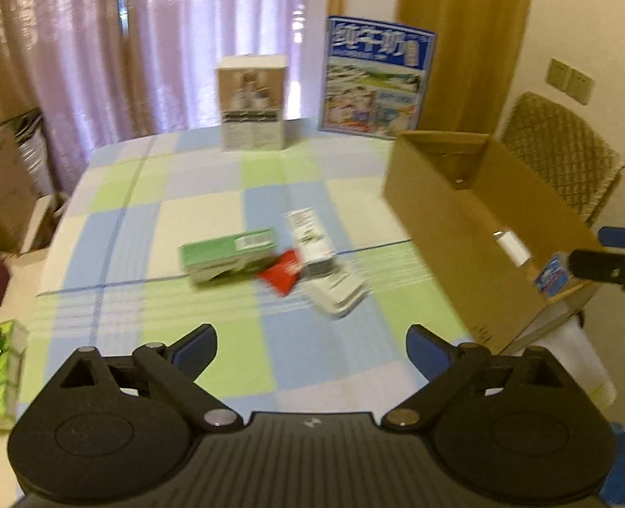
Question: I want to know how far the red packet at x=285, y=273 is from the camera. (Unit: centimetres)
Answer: 38.3 centimetres

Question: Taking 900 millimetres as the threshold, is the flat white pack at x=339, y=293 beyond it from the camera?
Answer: no

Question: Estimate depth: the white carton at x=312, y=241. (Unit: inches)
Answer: 15.1 inches

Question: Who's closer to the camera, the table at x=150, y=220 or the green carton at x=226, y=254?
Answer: the green carton

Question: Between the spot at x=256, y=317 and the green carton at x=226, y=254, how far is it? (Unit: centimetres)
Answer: 8.1 centimetres

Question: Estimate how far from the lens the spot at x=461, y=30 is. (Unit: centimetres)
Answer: 62.8 centimetres

